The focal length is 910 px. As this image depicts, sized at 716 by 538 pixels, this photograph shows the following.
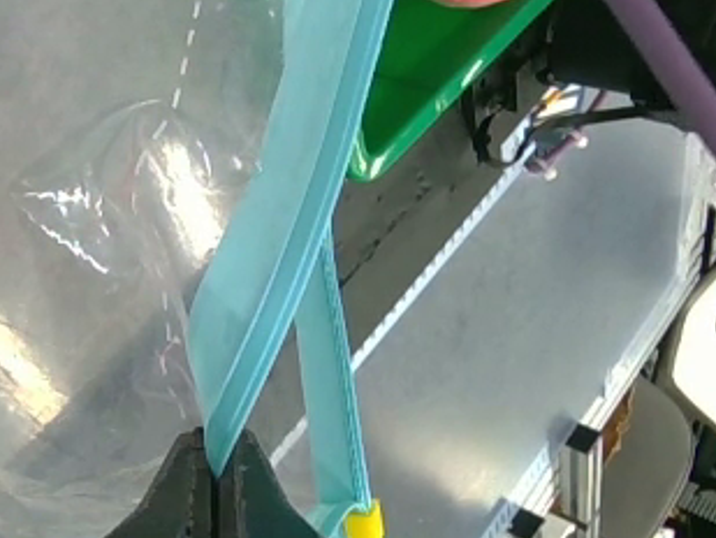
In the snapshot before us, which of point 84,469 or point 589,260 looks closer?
point 84,469

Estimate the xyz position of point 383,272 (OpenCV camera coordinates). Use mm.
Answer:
(13, 3, 524)

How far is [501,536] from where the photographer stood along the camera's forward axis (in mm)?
865

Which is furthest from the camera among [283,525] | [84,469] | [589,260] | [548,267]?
[589,260]

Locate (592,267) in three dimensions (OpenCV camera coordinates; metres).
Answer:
(0.198, 0.001, 0.820)

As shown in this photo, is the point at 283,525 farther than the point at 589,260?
No

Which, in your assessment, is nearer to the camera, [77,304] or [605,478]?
[77,304]

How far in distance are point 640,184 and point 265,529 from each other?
31.50 inches

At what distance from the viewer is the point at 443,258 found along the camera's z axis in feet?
1.907

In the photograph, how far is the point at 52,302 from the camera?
1.079 feet

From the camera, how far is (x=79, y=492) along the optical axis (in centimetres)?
36.3

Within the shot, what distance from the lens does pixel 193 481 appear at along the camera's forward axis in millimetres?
116

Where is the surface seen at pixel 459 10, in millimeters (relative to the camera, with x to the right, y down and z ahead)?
(45, -117, 434)

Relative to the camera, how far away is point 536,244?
0.699 m

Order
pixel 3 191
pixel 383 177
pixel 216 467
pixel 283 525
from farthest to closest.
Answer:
pixel 383 177 > pixel 3 191 > pixel 216 467 > pixel 283 525

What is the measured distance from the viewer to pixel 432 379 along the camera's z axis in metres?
0.626

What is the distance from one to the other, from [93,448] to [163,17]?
6.85 inches

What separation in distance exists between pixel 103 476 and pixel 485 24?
0.858 ft

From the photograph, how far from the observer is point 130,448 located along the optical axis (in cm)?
37.8

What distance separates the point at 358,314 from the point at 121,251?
196 mm

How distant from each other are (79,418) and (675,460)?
1.383 m

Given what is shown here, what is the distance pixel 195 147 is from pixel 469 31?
0.142 meters

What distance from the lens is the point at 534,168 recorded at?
646 millimetres
